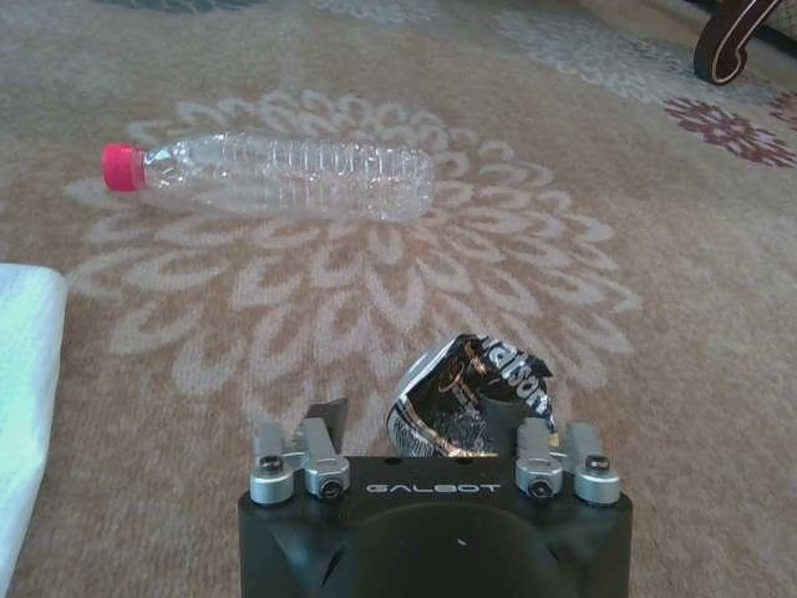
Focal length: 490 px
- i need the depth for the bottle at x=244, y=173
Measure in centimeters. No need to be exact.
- 35 centimeters
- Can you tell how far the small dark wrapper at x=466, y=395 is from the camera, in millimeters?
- 244 millimeters
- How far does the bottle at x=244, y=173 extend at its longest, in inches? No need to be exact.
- 9 inches
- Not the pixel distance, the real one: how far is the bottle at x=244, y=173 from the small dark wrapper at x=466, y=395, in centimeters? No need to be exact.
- 23 centimeters
